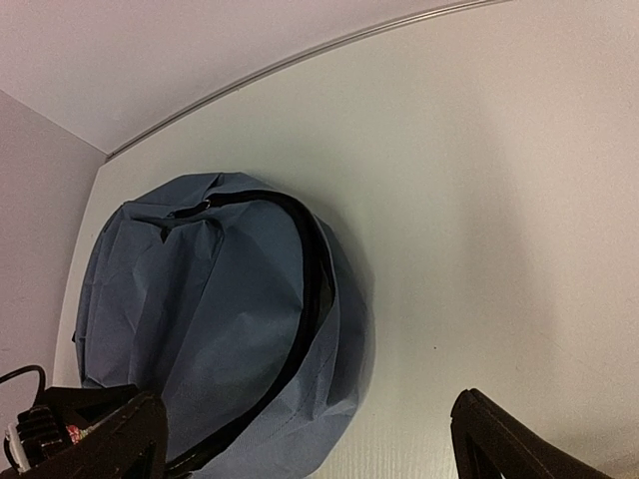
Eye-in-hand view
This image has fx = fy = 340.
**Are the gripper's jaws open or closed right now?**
Open, spread wide apart

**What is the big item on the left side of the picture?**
A dark blue-grey fabric bag or pouch

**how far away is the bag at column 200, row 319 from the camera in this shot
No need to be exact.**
317 mm.

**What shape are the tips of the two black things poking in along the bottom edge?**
They have blunt, rounded ends.

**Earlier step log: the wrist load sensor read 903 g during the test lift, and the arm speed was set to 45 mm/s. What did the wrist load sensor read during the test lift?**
The wrist load sensor read 903 g during the test lift.

